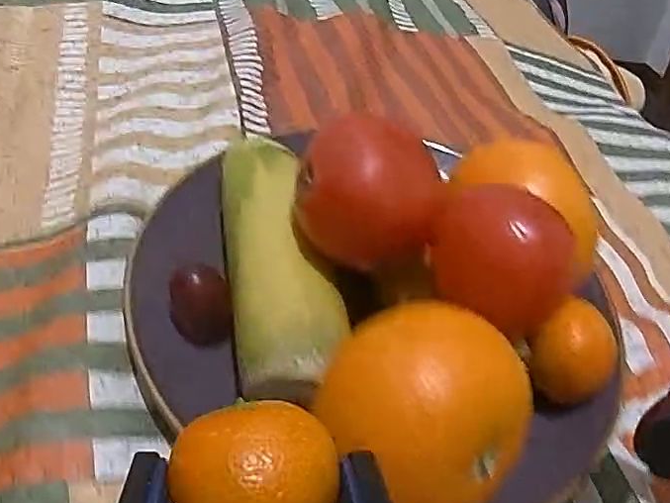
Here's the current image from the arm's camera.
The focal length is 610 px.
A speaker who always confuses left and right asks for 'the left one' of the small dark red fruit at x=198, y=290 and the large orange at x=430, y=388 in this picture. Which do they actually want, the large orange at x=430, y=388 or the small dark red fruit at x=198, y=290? the large orange
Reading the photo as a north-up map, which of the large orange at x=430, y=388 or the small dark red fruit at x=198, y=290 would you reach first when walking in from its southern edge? the large orange
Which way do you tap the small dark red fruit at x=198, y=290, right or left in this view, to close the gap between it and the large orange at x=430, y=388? right
